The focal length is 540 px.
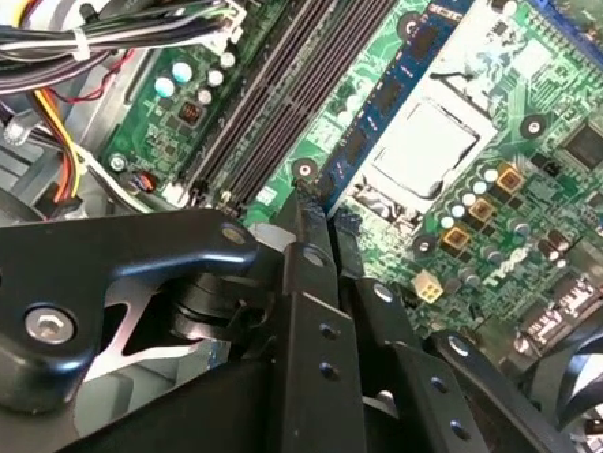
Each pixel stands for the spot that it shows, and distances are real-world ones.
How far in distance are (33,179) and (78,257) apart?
0.448ft

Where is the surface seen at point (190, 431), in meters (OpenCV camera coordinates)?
(-0.014, 0.026, 0.067)

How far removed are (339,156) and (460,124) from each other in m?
0.09

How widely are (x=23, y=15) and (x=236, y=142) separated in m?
0.10

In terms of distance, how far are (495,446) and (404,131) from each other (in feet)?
0.54

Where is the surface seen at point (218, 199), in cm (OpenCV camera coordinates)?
(-3.8, -1.2, 25.1)

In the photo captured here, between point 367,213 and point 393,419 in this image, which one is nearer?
point 393,419

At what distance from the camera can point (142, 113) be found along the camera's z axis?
0.23 metres

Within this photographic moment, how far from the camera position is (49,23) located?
22.9 centimetres

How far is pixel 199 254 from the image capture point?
0.333 ft

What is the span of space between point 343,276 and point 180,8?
9.9 cm

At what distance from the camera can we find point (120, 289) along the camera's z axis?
87mm

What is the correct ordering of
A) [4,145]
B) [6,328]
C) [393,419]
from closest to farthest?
[6,328], [393,419], [4,145]

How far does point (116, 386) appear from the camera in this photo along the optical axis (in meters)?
0.29

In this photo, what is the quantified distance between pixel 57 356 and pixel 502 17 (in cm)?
22.3

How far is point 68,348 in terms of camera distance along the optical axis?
2.66 inches

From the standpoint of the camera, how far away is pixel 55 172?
0.709 feet

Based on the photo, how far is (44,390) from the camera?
0.07 metres

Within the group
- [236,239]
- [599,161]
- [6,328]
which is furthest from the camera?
[599,161]

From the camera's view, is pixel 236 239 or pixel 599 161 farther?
pixel 599 161

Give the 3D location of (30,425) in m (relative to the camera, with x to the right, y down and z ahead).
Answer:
(-0.035, 0.025, 0.066)

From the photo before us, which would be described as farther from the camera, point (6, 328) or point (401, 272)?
point (401, 272)

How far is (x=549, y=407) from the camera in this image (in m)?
0.24
